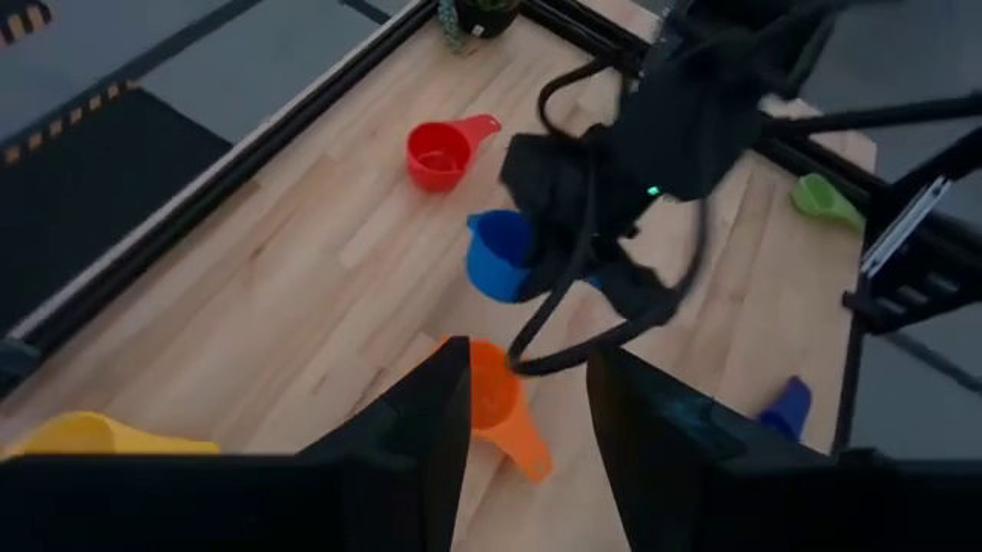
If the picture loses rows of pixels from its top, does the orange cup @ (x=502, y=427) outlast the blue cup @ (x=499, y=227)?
yes
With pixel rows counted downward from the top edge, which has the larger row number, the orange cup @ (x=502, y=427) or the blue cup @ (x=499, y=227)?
the orange cup
